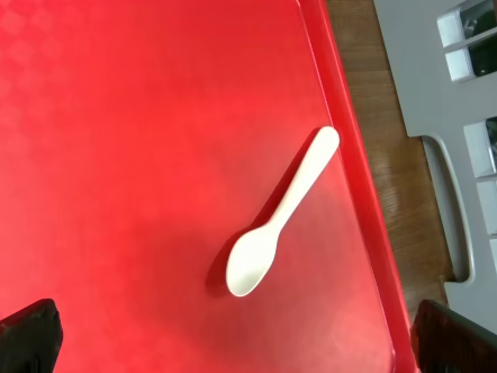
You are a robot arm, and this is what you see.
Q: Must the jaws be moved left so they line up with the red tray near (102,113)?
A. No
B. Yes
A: B
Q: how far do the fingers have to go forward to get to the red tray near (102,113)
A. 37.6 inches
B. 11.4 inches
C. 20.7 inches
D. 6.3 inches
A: D
